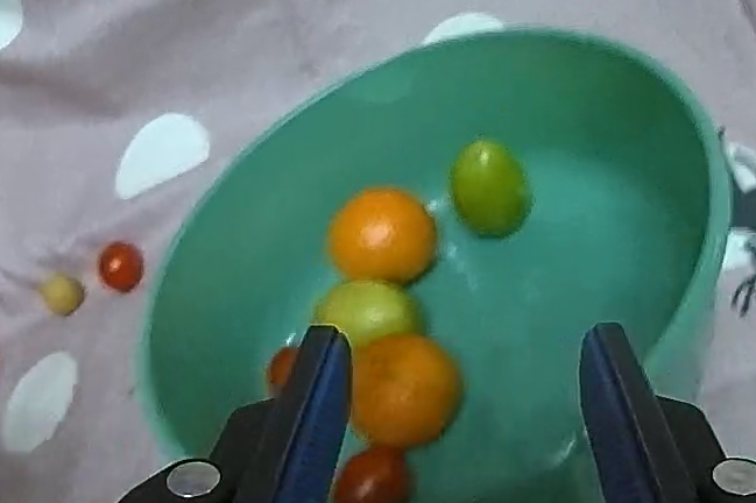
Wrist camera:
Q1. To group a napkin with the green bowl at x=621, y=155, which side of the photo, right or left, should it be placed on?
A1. right

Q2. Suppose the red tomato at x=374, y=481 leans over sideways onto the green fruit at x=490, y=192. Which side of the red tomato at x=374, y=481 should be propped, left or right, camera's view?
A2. right

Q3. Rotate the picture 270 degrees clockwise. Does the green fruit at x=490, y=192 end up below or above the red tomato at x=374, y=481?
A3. above

